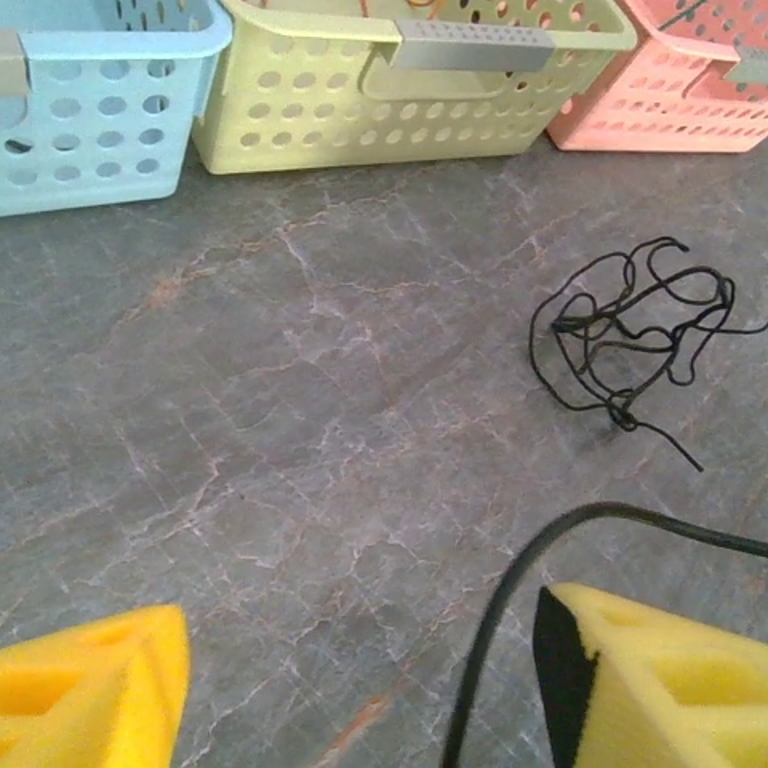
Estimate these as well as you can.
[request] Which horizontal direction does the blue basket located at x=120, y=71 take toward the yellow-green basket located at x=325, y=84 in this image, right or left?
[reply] right
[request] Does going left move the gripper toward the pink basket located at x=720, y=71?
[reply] no
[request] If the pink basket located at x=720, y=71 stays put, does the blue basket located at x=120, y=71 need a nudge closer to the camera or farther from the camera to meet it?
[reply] farther
